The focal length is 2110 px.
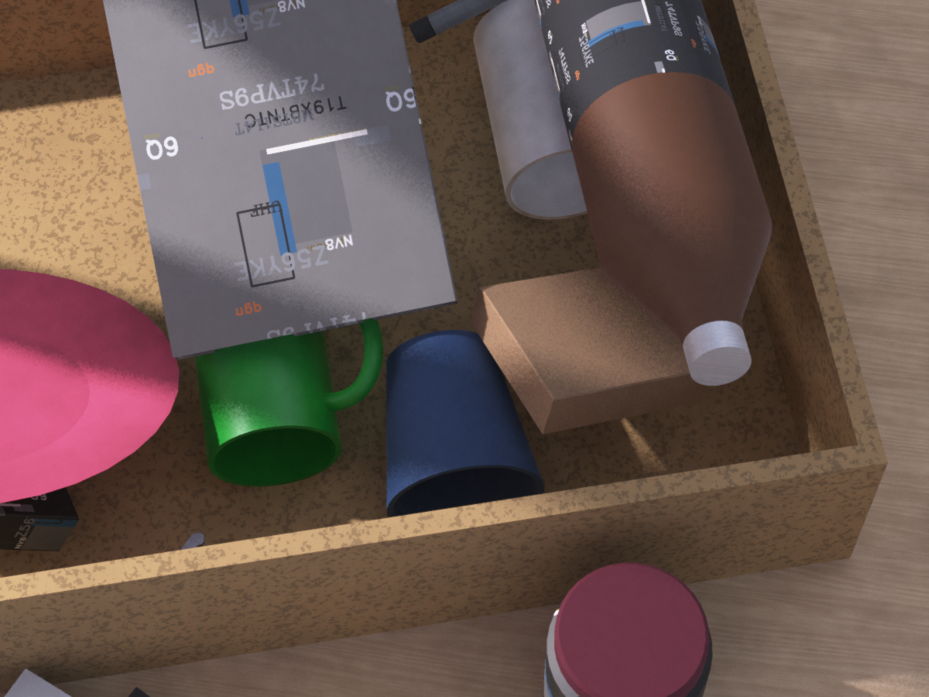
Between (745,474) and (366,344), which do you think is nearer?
(745,474)

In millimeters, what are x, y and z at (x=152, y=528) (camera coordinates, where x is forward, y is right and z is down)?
(1144, -169, 98)

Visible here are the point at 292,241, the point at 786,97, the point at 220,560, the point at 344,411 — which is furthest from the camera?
the point at 786,97

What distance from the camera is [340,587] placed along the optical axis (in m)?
1.055

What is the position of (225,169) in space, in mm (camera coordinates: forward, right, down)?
(1108, -125, -94)

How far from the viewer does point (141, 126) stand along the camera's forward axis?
3.640ft

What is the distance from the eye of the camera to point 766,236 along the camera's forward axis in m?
1.048

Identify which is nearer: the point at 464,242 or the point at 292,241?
the point at 292,241

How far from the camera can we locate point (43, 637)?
3.439 feet

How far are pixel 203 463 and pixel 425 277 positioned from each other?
16.9 centimetres

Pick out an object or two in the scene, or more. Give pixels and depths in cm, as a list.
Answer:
- box [581, 350]: 109.7 cm
- cup [452, 427]: 108.3 cm

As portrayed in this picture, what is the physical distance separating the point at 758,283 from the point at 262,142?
0.300 metres

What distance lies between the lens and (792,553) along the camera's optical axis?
111.6cm

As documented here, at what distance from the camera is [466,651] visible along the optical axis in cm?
111.3

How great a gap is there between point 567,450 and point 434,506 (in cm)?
8.3

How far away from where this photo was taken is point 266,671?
1109 millimetres

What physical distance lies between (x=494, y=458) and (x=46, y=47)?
1.319 ft

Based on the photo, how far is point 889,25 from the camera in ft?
4.281
